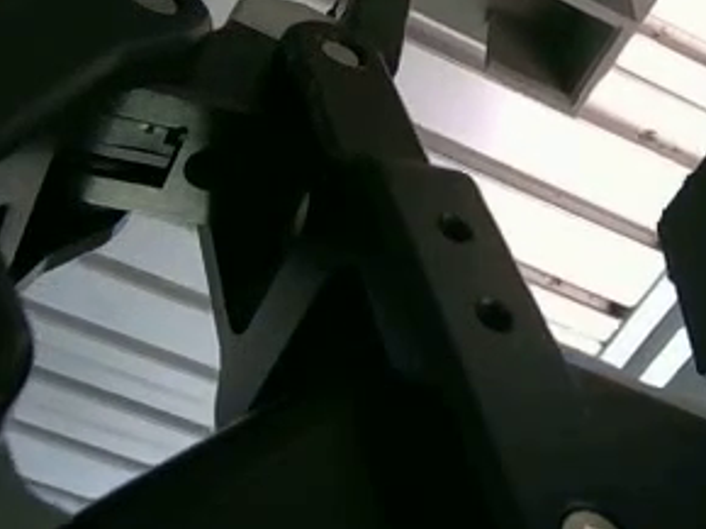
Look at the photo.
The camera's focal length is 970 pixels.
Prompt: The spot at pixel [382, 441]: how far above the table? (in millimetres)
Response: 255mm.

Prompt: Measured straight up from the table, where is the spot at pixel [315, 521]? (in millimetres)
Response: 264mm.

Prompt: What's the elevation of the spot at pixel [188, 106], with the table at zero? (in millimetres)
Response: 219mm.

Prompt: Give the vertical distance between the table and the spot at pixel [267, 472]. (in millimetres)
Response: 261mm.

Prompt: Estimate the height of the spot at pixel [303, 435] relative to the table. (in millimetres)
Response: 256mm.

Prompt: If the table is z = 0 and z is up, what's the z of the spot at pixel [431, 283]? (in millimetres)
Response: 245mm.

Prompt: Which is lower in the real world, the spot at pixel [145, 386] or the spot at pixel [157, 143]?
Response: The spot at pixel [145, 386].

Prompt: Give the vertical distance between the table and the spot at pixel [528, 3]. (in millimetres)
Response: 0mm.

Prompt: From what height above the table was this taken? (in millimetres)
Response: 304mm.

